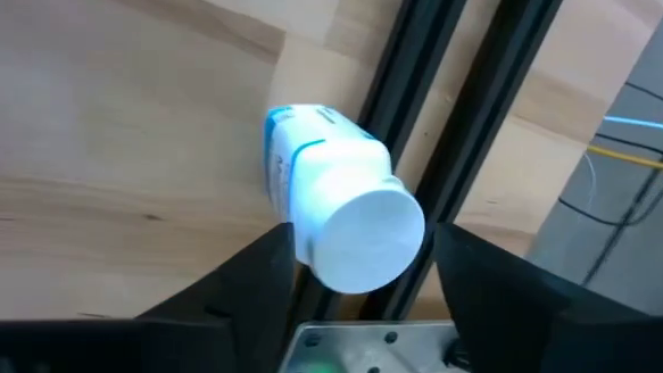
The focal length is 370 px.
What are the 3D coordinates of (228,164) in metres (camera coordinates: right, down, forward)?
(-0.046, -0.010, 0.166)

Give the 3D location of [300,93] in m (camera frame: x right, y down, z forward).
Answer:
(-0.013, -0.041, 0.163)

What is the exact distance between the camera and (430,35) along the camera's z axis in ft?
0.543

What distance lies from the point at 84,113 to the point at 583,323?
16.3cm

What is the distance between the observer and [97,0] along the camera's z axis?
0.128 metres

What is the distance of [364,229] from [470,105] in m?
0.108

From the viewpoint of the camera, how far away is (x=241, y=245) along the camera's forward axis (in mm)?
184

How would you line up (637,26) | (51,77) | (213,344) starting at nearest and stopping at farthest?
(213,344) → (51,77) → (637,26)

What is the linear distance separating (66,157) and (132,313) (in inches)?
3.17

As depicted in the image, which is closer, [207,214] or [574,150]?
[207,214]

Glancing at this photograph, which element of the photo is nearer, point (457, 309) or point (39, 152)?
point (457, 309)

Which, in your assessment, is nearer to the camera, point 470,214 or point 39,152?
point 39,152

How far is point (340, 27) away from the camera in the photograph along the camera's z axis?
15.8cm

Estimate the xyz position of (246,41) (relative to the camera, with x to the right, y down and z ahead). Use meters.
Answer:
(-0.034, -0.058, 0.148)

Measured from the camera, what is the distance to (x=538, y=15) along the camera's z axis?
172mm

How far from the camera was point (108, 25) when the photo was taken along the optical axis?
132 mm

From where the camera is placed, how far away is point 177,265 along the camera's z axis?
178 millimetres

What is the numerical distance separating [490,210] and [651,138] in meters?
1.387

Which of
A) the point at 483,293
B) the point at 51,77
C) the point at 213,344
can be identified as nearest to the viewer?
the point at 213,344

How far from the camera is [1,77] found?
0.422ft

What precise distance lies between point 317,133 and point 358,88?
48 mm

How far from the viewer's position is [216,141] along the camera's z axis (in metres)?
0.160

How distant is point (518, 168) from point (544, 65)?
0.194 ft
